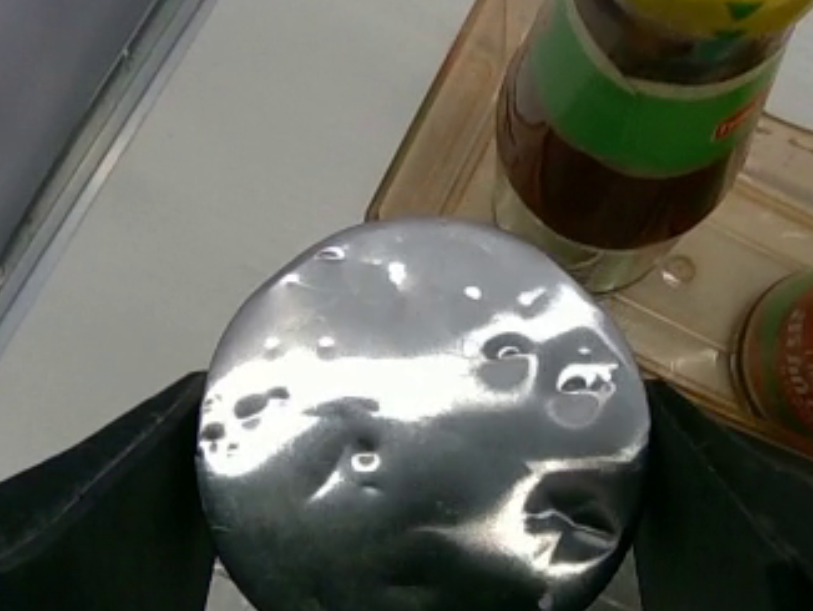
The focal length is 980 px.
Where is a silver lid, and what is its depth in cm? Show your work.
Pixel: (422, 420)
Edge pixels: (198, 447), (644, 447)
Apparent size = 644 - 198 = 446 px
Physical size ~ 5.7 cm
Distance = focal length * physical size / apparent size = 980 * 5.7 / 446 = 12.5 cm
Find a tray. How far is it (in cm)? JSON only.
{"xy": [811, 198], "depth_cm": 28.5}
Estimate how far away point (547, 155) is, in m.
0.18
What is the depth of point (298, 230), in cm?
30.1
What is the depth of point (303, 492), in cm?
12.2
